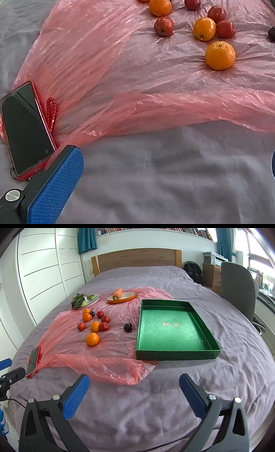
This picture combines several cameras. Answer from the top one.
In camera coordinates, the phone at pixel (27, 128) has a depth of 12 inches.
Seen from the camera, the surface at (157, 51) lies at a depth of 13 inches.
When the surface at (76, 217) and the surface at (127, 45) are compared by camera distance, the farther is the surface at (127, 45).
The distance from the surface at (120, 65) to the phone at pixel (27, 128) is 7 inches.
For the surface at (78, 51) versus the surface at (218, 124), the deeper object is the surface at (78, 51).
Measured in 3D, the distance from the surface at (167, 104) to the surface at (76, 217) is 7 inches.
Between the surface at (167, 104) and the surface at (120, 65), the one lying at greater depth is the surface at (120, 65).
